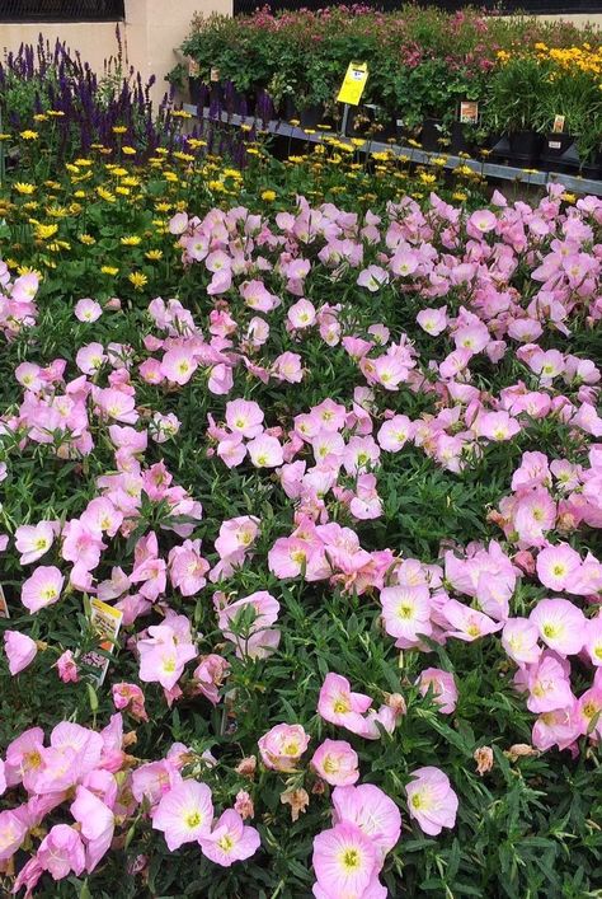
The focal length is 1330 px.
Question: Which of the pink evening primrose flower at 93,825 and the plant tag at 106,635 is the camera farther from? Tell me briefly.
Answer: I think the plant tag.

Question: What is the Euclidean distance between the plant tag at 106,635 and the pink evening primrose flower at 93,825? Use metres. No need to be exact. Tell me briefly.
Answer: It comes to 0.2 metres.

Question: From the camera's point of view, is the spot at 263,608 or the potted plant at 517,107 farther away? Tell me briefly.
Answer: The potted plant at 517,107 is farther.

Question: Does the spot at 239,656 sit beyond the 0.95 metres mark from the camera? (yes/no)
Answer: Yes

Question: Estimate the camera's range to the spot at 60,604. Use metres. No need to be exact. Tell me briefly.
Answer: Roughly 1.4 metres.

